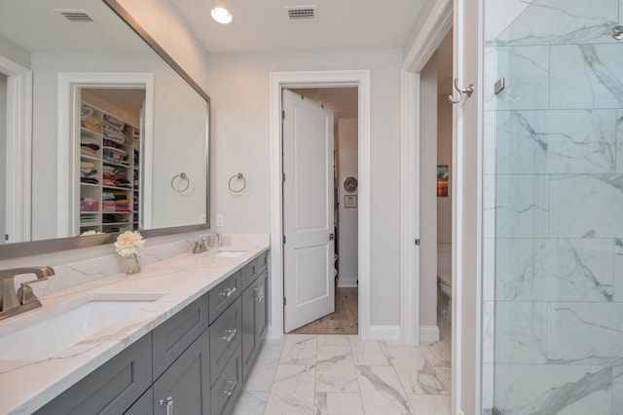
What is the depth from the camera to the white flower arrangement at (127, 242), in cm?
125.6
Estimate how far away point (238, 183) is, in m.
2.369
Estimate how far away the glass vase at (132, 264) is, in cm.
131.2
